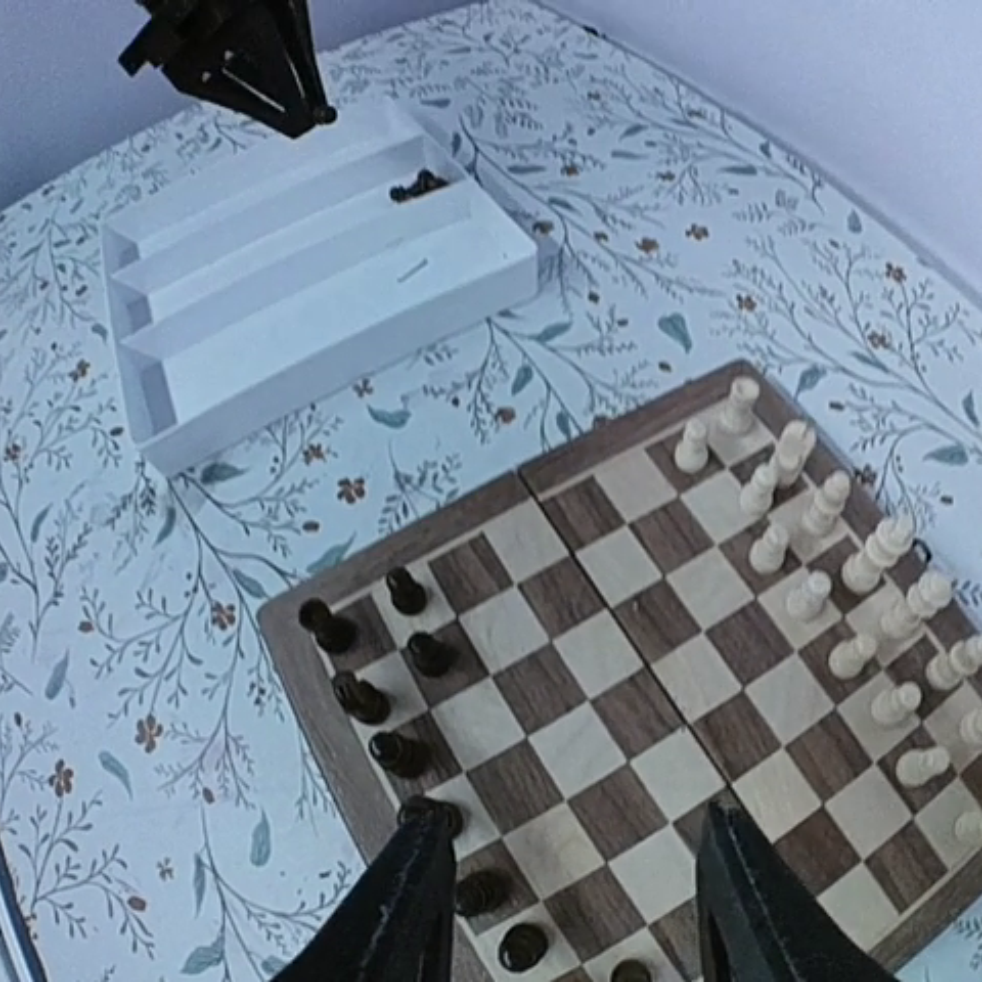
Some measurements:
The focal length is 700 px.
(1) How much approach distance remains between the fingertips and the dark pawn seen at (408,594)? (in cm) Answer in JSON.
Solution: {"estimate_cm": 18.0}
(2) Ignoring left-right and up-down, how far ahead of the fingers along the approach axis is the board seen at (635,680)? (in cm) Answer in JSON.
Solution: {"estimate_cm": 15.9}
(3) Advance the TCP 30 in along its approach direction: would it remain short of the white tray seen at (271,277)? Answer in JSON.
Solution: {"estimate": false}
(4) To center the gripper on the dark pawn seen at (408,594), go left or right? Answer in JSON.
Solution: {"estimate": "left"}
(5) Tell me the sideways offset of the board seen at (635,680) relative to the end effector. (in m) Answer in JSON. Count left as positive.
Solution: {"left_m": -0.029}
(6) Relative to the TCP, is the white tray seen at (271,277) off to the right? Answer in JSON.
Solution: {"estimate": false}
